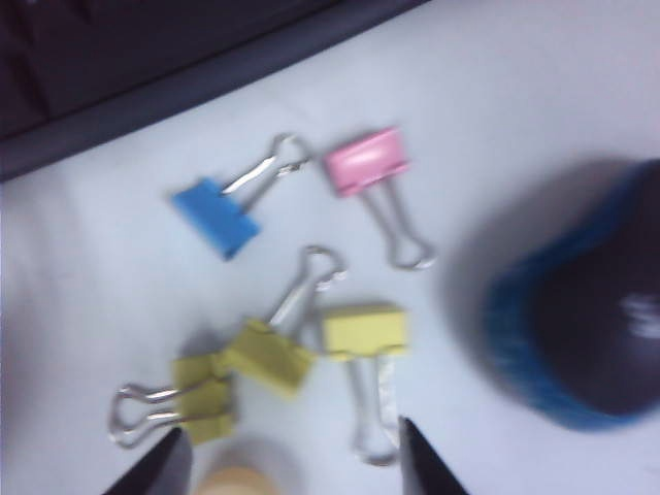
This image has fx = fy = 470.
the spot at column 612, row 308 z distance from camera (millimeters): 123
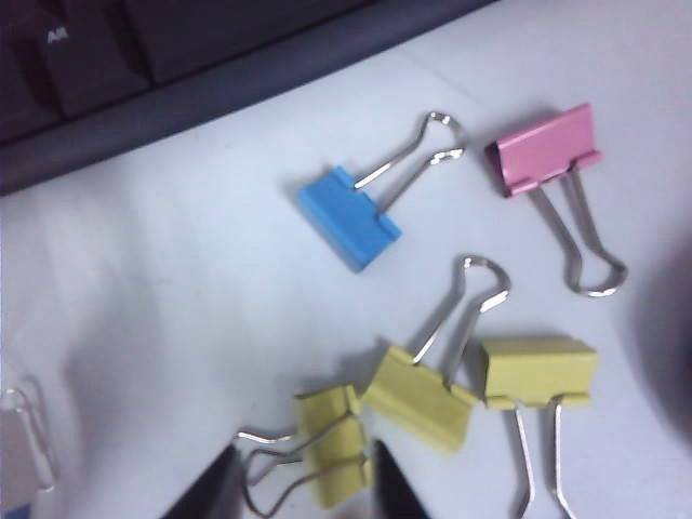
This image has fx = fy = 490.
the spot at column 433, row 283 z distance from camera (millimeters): 131
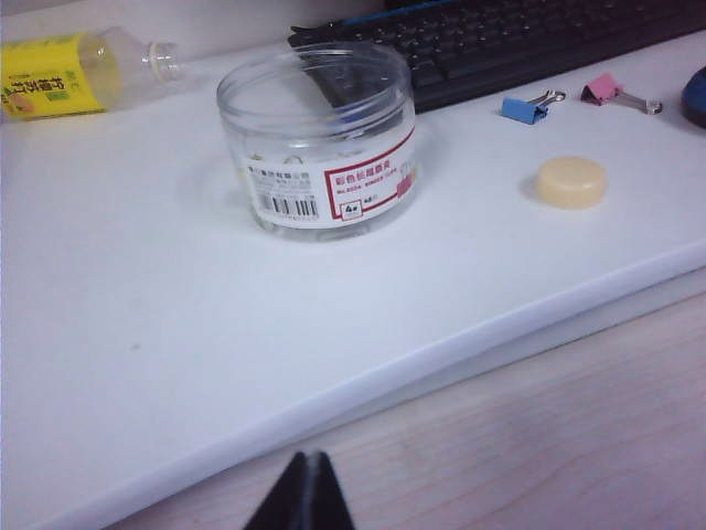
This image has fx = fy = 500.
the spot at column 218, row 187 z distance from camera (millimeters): 315
